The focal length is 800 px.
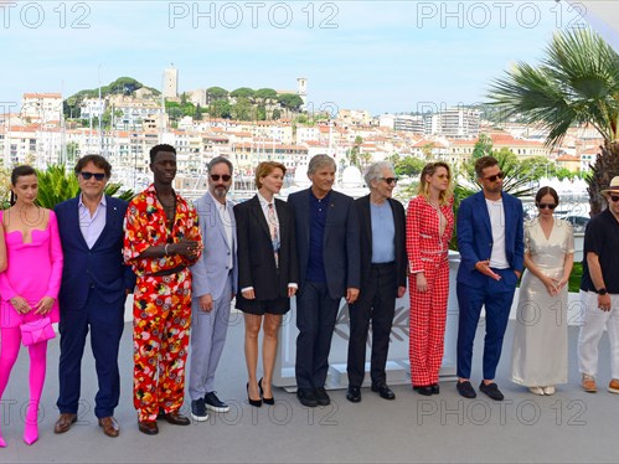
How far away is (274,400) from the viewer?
15.9 feet

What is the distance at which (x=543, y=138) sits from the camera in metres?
9.03

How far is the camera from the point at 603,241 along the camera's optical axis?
5227 mm

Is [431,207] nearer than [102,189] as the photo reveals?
No

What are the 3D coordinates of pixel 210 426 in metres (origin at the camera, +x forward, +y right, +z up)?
(4.31, -0.54, -1.05)

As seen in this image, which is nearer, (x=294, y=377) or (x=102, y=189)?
(x=102, y=189)

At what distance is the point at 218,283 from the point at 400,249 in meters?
1.15

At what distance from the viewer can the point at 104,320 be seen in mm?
4042

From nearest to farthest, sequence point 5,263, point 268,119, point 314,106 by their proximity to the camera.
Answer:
1. point 5,263
2. point 314,106
3. point 268,119

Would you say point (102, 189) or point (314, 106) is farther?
point (314, 106)

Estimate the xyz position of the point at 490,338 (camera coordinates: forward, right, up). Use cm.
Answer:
(508, 114, -67)

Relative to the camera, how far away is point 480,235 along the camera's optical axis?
4.94 meters

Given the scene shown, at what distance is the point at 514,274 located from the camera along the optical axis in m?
5.01

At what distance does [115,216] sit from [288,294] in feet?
3.60

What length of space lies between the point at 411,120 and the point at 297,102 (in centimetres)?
1589

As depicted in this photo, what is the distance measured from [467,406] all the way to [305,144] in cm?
4046

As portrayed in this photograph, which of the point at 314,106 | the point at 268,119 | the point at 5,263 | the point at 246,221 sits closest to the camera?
the point at 5,263

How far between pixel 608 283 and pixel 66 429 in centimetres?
344

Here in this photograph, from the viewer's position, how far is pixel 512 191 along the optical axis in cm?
901

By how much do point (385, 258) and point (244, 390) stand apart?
123 cm

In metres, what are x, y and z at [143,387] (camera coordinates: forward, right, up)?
(4.12, -0.86, -0.81)

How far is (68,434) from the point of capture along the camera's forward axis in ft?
13.4

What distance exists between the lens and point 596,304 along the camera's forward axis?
529 centimetres
